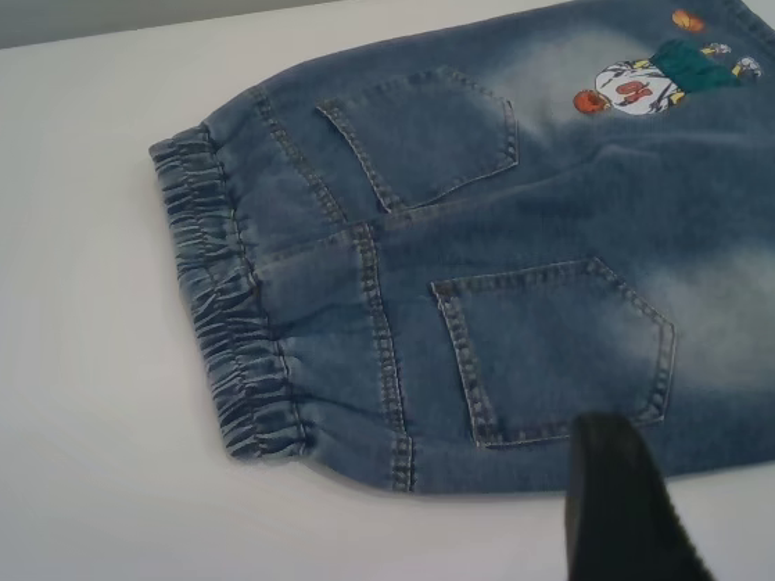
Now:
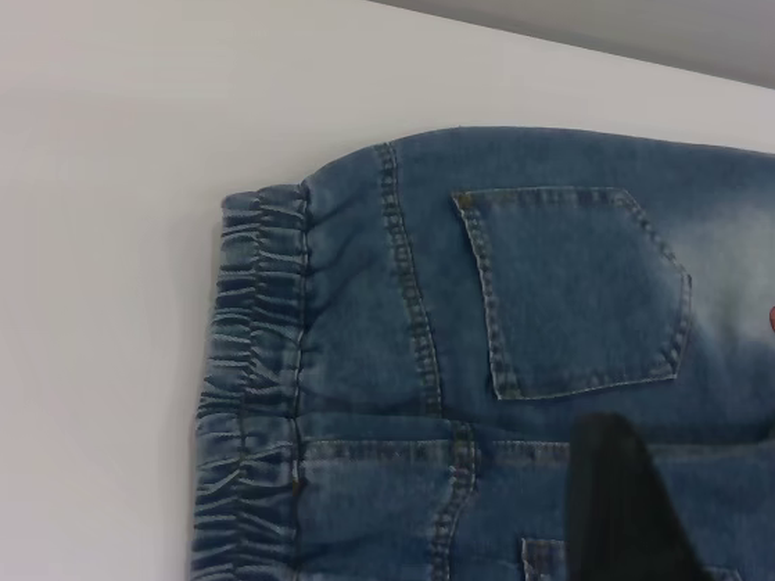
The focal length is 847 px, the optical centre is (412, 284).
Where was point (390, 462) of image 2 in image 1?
[315, 256]
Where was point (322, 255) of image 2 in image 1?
[231, 165]
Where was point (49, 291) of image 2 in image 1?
[55, 251]
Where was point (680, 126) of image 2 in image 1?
[476, 17]
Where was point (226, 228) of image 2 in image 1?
[157, 163]
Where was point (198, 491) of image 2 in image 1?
[193, 315]
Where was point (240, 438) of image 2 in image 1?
[210, 277]
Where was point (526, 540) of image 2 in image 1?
[433, 282]
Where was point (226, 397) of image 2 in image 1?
[194, 262]
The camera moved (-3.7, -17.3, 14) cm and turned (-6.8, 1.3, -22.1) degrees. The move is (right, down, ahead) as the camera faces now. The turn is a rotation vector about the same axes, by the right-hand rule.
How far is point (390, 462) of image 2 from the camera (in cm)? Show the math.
In image 1: (315, 256)
Lens distortion: small
Without the rotation = (315, 256) rotated by (6.8, -1.3, 22.1) degrees = (332, 118)
Shift in y = 118 - 462 = -344 px
Pixels from centre = 118 - 284 = -166 px
Depth = (focal length * move down - pixels from centre * move ahead) / shift = (847 * (-17.3) - (-166) * 14) / (-344) = (-14653.1 - (-2324)) / (-344) = -12329.1 / (-344) = 35.8 cm
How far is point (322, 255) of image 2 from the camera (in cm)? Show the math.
In image 1: (231, 165)
Lens distortion: small
Without the rotation = (231, 165) rotated by (6.8, -1.3, 22.1) degrees = (285, -4)
Shift in y = -4 - 255 = -259 px
Pixels from centre = -4 - 284 = -288 px
Depth = (focal length * move down - pixels from centre * move ahead) / shift = (847 * (-17.3) - (-288) * 14) / (-259) = (-14653.1 - (-4032)) / (-259) = -10621.1 / (-259) = 41.0 cm
